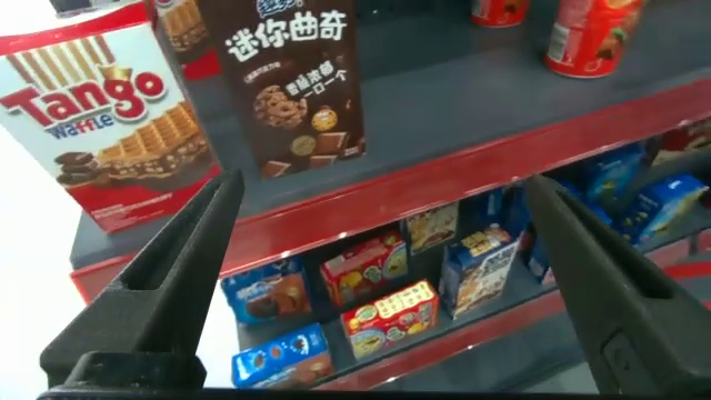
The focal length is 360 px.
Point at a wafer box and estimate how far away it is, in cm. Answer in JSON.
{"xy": [106, 111], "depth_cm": 20.7}
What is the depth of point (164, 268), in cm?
8.8
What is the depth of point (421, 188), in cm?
30.6
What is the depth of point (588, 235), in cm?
9.6
